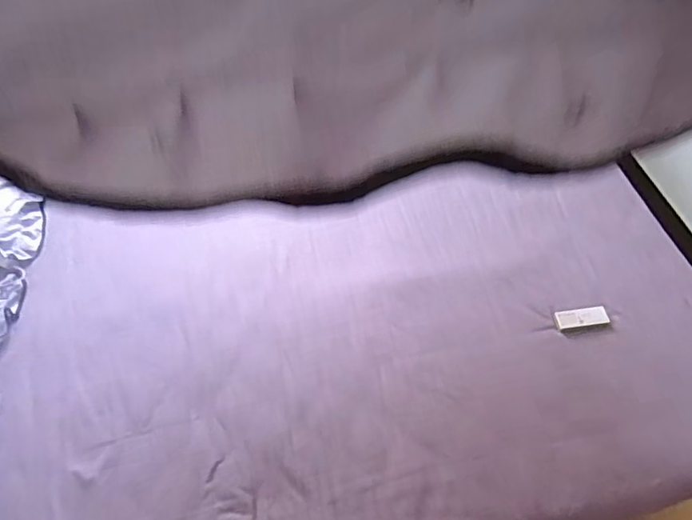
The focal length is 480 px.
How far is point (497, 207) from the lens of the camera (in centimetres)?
140.3

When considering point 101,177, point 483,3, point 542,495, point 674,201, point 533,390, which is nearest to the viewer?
point 483,3

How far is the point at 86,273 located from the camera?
1259 mm

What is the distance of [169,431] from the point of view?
3.440 feet

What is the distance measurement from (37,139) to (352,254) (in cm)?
108.9

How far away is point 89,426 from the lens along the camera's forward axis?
3.451 ft

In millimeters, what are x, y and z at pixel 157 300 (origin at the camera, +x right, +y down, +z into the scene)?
(-487, 104, 1238)

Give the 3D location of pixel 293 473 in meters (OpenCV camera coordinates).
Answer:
(-0.110, 0.448, 1.010)

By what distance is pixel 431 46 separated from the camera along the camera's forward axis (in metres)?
0.22

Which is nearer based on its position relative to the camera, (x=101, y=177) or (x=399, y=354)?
(x=101, y=177)

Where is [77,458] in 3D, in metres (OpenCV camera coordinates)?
(-0.569, 0.420, 1.016)

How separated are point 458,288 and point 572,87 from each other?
103.7 centimetres

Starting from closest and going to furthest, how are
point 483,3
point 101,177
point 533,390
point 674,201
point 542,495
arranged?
point 483,3
point 101,177
point 542,495
point 533,390
point 674,201

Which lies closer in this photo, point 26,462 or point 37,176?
point 37,176

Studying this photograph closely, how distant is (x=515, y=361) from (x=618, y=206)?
0.61 metres

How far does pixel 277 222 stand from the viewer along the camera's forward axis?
1.34 m

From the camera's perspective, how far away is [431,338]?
3.748ft

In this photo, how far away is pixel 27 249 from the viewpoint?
4.182 feet

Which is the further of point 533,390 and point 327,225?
point 327,225

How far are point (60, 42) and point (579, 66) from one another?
24.0cm

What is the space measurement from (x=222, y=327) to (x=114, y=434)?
0.33 m

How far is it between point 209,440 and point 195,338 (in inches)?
9.83

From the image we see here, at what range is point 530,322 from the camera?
119.5cm
